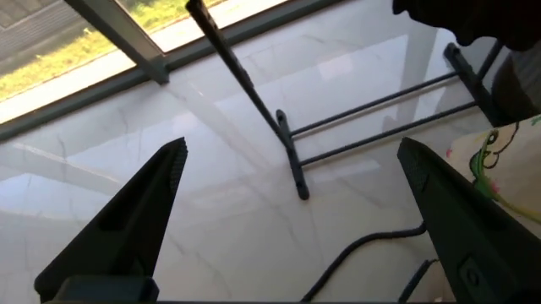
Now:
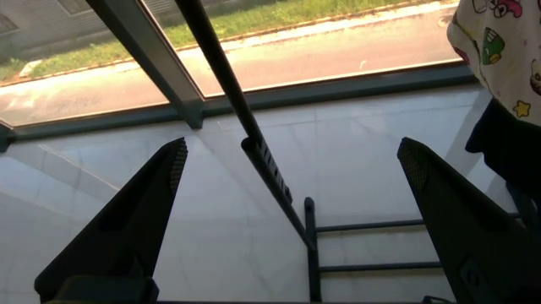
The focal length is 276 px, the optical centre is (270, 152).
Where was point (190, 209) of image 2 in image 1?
hidden
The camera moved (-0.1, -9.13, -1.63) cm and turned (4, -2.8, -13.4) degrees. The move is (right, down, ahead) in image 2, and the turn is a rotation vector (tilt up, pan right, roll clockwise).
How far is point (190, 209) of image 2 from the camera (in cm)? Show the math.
Same point in image 1: hidden, so can't triangulate
Depth by eye ~ 106.6 cm
